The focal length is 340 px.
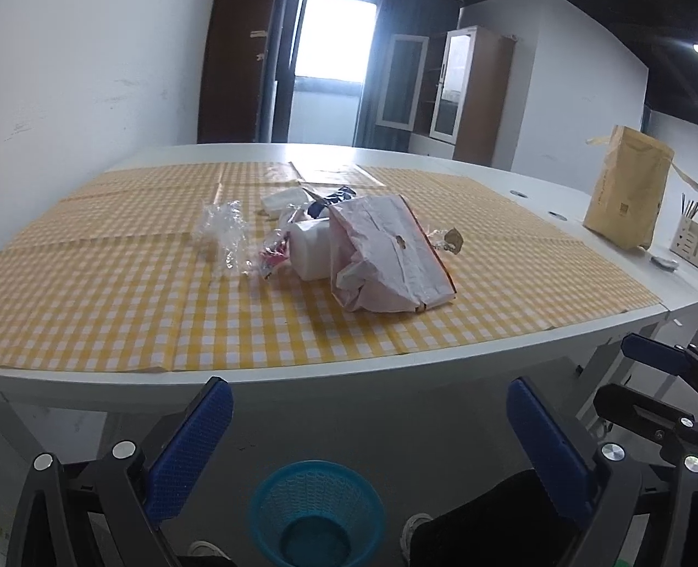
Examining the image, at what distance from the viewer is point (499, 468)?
888 millimetres

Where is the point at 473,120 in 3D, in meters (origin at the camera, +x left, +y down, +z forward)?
(-1.009, -1.361, 2.441)

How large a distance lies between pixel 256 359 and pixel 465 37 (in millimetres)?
3090

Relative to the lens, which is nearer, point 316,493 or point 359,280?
point 359,280

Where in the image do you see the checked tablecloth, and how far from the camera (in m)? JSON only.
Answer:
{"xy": [89, 277], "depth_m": 0.295}

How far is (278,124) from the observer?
3.276 metres

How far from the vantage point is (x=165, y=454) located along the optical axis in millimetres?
72

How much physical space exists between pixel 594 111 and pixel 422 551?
341.6 centimetres

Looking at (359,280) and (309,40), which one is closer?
(359,280)

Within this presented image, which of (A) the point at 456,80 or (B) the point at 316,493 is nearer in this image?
(B) the point at 316,493

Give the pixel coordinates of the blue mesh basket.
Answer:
(316, 516)

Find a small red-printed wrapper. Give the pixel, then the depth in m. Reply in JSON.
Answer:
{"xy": [271, 257], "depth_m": 0.334}

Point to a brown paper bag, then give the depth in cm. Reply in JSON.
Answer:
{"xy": [626, 189], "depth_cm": 65.3}

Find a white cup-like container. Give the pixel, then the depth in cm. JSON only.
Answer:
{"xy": [313, 249], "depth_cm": 33.3}

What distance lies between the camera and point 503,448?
3.140ft

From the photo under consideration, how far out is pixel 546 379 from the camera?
1271 millimetres

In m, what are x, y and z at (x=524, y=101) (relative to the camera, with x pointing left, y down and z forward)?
(-1.369, -1.468, 2.161)

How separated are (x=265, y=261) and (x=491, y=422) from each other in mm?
1060

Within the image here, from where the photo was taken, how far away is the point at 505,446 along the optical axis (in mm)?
965

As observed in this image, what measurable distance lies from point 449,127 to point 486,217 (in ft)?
7.667

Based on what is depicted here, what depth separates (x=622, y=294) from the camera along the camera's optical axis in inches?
16.64

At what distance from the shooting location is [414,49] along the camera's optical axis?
2834 millimetres
